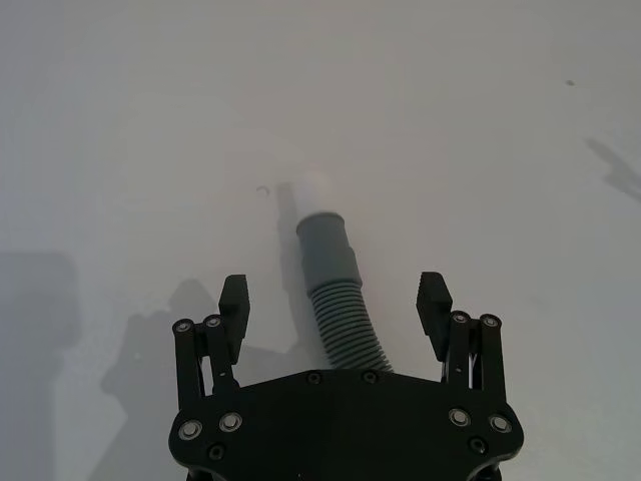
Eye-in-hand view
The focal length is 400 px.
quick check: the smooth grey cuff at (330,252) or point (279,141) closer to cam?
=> The smooth grey cuff at (330,252).
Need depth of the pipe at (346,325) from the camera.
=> 18 centimeters.
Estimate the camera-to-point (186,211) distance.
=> 23 centimeters.
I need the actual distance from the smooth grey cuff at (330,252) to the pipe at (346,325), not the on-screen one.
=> 4 centimeters.
